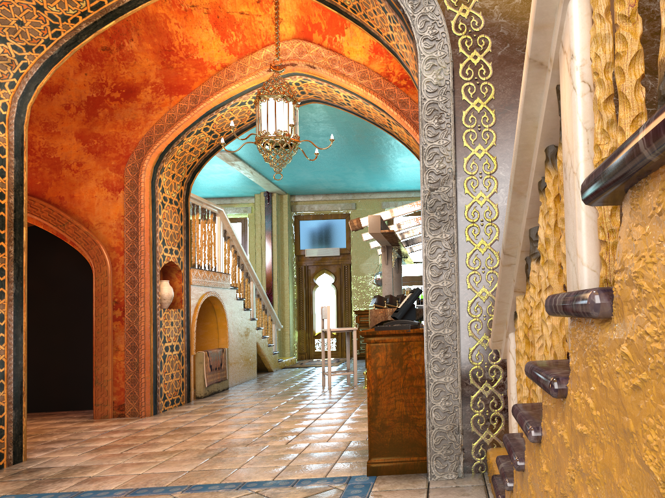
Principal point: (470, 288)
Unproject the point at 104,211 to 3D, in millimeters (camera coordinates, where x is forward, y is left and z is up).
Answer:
(7026, 4611, 986)

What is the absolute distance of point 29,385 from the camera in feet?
25.2

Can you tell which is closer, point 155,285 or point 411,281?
point 155,285

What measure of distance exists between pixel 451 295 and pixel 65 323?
6.74m

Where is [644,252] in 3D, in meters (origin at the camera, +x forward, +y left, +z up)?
(0.74, -0.24, 0.05)

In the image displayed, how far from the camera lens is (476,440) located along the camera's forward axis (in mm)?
3915

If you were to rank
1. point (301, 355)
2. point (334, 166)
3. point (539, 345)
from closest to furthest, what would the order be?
1. point (539, 345)
2. point (334, 166)
3. point (301, 355)

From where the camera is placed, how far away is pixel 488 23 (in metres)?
4.04

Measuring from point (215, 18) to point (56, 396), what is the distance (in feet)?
18.1

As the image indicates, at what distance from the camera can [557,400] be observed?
1380 mm

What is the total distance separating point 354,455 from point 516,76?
10.6 ft

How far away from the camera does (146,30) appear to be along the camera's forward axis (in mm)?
6873

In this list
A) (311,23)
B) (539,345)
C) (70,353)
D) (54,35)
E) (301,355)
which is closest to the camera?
(539,345)

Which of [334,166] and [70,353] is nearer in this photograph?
[70,353]

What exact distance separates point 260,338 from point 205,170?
13.0 ft

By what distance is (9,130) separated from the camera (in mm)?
4796

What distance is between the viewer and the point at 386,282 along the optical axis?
9620mm

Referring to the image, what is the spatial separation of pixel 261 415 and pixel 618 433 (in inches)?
254

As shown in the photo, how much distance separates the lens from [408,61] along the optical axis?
484 centimetres

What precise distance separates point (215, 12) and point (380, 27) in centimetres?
332

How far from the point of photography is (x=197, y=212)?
8687 millimetres

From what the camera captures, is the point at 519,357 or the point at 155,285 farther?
the point at 155,285

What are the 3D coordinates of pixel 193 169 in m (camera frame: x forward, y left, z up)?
(8.02, 3.99, 1.73)
